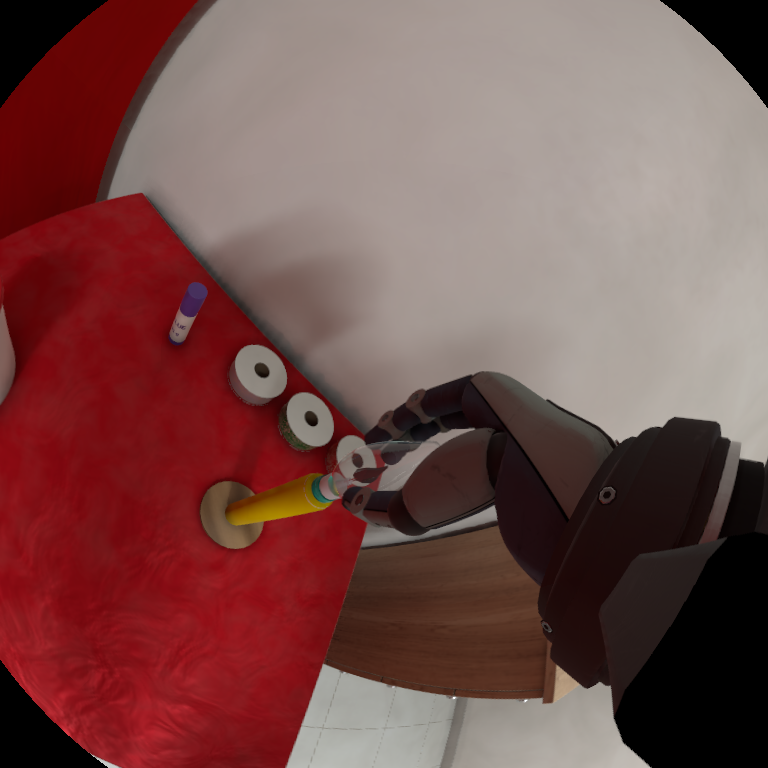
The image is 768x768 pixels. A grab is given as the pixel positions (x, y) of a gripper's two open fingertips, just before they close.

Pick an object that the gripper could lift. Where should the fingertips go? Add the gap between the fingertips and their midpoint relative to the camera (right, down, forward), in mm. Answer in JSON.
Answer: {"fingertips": [[287, 398], [319, 448]], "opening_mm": 90, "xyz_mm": [-122, 60, 415]}

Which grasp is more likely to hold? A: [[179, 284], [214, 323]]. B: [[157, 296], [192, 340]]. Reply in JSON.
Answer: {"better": "A", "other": "slips"}

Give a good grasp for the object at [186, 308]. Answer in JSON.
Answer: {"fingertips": [[173, 299], [205, 314]]}

